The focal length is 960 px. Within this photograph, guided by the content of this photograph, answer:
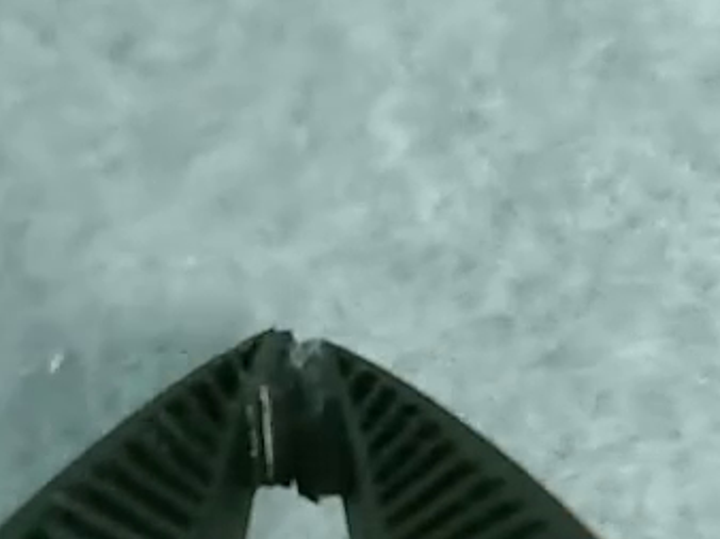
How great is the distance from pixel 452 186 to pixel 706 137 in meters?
0.039

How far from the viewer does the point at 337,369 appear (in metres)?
0.122

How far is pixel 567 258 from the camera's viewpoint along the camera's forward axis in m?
0.149

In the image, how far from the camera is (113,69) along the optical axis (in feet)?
0.495

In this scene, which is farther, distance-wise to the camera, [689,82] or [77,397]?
[77,397]

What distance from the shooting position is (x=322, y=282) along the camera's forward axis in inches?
6.10

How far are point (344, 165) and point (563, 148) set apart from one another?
0.034m

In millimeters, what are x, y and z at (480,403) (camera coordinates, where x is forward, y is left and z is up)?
(156, -19, -21)

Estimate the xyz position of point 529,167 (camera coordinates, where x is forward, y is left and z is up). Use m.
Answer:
(0.147, -0.026, 0.016)

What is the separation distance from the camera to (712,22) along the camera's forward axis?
0.140 metres

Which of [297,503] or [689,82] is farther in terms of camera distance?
[297,503]

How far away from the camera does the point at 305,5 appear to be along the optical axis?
146 mm

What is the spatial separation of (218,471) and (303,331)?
58mm

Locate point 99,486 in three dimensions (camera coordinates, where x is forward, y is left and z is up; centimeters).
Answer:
(9.5, 2.5, -2.1)

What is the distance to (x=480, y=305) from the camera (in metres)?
0.153

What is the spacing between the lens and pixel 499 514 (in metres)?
0.097

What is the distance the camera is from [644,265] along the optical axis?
0.148 m

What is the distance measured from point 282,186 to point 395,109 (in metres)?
0.022

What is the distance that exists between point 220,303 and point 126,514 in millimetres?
65
